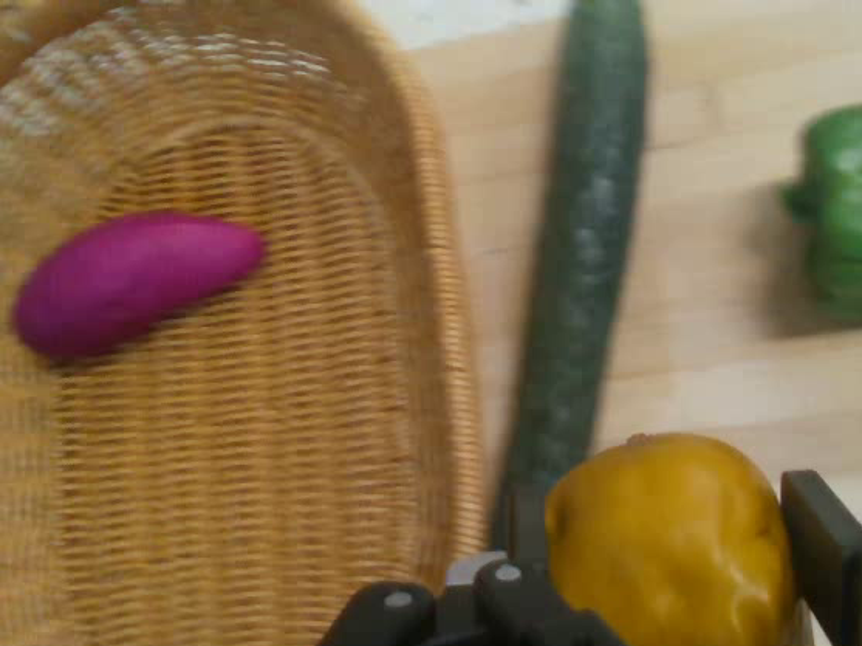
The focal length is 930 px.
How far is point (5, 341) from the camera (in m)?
0.44
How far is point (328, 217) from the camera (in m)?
0.41
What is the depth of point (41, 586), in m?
0.41
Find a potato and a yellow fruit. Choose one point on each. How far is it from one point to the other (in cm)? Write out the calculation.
Potato: pixel (132, 270), depth ≈ 39.0 cm
Yellow fruit: pixel (669, 538), depth ≈ 15.8 cm
Offset across the image ≈ 19.3 cm
Depth offset = 39.0 − 15.8 = 23.2 cm
Straight-line distance = √(offset across the image² + depth offset²) = √(19.3² + 23.2²) = 30.2 cm
